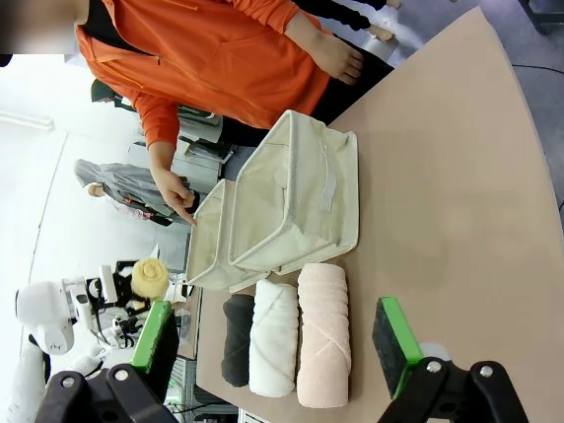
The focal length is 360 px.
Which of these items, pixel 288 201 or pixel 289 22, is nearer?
pixel 288 201

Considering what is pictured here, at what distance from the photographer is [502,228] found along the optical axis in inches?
13.16

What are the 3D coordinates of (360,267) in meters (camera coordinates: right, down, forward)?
(0.120, 0.086, 0.535)

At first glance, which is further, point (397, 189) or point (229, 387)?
point (229, 387)

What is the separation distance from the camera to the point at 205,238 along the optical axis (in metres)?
1.029

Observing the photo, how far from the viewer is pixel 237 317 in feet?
2.518

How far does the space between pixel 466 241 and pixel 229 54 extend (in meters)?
0.562

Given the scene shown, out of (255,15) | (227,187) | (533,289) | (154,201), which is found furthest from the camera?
(154,201)

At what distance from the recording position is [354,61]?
0.643 metres

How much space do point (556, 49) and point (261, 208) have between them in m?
1.268

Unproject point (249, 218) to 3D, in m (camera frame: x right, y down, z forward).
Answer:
(-0.070, 0.015, 0.778)

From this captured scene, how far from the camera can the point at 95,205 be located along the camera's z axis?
4.672 meters

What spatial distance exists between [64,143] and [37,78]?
1162 millimetres

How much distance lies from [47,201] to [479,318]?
5.258 meters

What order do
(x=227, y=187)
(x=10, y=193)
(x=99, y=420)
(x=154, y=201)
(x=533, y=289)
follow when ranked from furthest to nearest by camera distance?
(x=10, y=193)
(x=154, y=201)
(x=227, y=187)
(x=533, y=289)
(x=99, y=420)

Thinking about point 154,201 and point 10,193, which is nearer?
point 154,201

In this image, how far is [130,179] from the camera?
9.360ft

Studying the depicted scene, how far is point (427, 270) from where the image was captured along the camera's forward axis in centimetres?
41.8

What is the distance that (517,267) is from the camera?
1.012ft

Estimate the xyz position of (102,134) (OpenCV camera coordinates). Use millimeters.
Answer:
(-2659, -1142, 4772)

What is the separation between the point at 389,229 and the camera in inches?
19.53

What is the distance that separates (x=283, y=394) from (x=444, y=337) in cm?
33.8

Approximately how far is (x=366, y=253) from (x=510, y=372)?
0.936 ft
